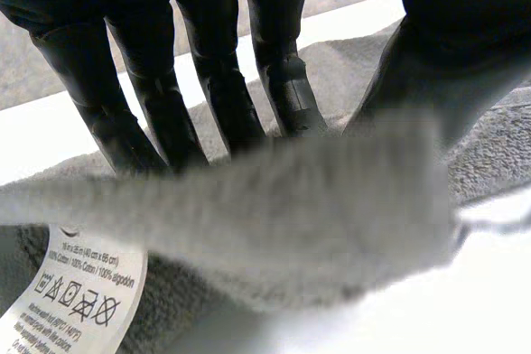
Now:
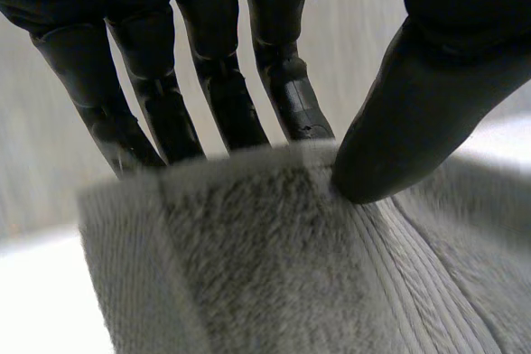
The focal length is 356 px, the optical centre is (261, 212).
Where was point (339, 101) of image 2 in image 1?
out of view
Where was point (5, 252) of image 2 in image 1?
out of view
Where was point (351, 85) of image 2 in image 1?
out of view
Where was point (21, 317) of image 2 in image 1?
out of view
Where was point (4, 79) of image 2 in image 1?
out of view
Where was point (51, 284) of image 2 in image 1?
out of view
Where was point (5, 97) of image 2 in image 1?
out of view
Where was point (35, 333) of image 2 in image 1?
out of view
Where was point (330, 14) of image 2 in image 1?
out of view
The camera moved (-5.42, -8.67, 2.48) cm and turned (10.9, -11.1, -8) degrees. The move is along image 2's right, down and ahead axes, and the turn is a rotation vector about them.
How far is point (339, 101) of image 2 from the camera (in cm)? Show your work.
In image 1: out of view, so can't triangulate
Estimated depth ≈ 66.9 cm
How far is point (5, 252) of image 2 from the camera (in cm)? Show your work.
In image 1: out of view, so can't triangulate
Estimated depth ≈ 51.4 cm
